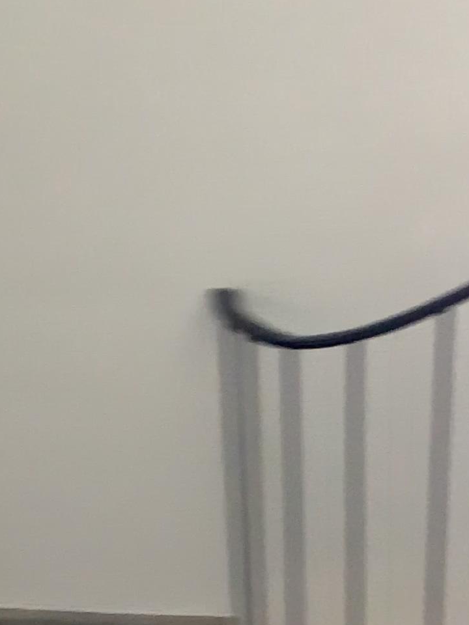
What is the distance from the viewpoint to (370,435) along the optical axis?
88.7 inches

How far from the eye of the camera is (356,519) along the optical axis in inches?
91.0

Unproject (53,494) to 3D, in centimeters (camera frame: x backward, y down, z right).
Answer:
(-239, 42, -42)

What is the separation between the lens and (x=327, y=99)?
79.6 inches

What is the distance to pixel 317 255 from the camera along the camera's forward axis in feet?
6.99

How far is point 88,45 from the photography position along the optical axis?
2.04 meters

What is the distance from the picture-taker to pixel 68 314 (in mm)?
2234

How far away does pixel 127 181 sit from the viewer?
212cm

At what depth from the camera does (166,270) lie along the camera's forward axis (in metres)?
2.18

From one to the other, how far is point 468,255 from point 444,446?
1.40ft

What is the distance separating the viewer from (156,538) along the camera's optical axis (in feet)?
7.87

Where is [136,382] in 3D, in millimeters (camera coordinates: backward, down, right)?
(-2271, 154, -214)

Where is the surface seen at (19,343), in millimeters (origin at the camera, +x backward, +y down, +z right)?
(-2272, 68, -468)
